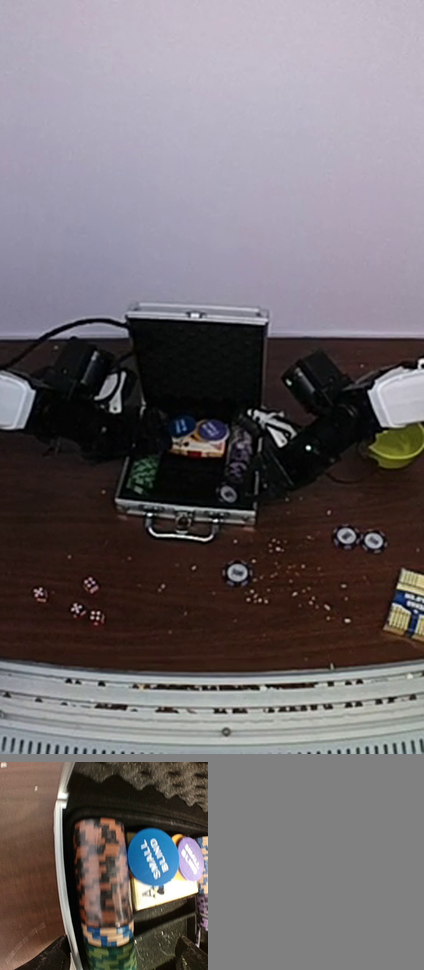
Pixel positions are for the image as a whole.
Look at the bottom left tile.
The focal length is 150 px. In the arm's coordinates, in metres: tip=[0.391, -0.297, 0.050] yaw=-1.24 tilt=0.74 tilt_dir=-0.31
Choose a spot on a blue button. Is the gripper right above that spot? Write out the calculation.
Blue button: at (153, 856)
Where the gripper would land: (123, 946)
Error right in the picture ≈ 0.024 m
Error up in the picture ≈ 0.066 m
Picture right, in the arm's axes = (cos(yaw), sin(yaw)) = (cos(-1.24), sin(-1.24)) = (0.325, -0.946)
Picture up, in the arm's axes = (-sin(yaw), cos(yaw)) = (0.946, 0.325)
Move = error right × picture right + error up × picture up = 0.024 × (0.325, -0.946) + 0.066 × (0.946, 0.325) = (0.070, -0.001) m
Target = tip + move = (0.391, -0.297) + (0.070, -0.001) = (0.461, -0.298) m
Distance to move = √(0.070² + (-0.001)²) = 0.070 m
Lined up (within 0.02 m)? 0.070 ≥ 0.02, so no
